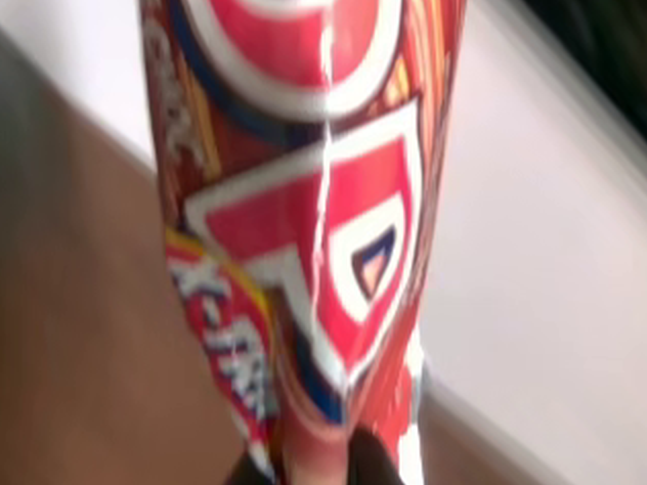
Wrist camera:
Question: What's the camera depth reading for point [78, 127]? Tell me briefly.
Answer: The depth is 0.355 meters.

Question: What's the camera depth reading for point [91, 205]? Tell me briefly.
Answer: The depth is 0.379 meters.

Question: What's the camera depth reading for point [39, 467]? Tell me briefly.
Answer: The depth is 0.436 meters.

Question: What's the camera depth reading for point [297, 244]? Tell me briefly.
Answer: The depth is 0.080 meters.

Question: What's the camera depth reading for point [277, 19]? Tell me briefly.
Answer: The depth is 0.074 meters.

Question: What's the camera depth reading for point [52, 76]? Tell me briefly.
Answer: The depth is 0.342 meters.

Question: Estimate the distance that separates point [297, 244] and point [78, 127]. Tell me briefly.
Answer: Around 0.311 meters, point to point.

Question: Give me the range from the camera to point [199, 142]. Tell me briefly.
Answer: Depth: 0.081 meters.

